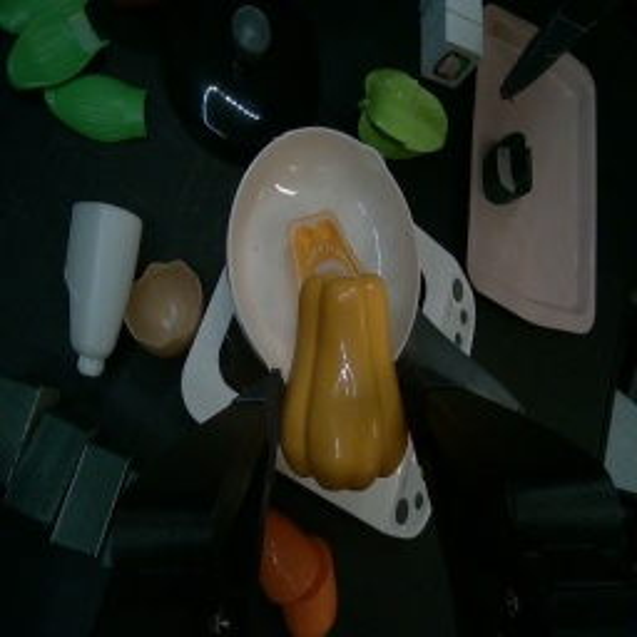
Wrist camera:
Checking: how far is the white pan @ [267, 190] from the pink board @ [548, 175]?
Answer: 31.3 centimeters
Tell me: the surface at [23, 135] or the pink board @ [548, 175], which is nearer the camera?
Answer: the surface at [23, 135]
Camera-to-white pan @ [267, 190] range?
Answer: 23.5 centimeters
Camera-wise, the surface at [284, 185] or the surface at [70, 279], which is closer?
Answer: the surface at [70, 279]
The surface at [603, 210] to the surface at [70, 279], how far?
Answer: 49.0 centimeters
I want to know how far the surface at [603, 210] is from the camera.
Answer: 41.4 centimeters
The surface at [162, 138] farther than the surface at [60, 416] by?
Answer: 6.5 centimeters
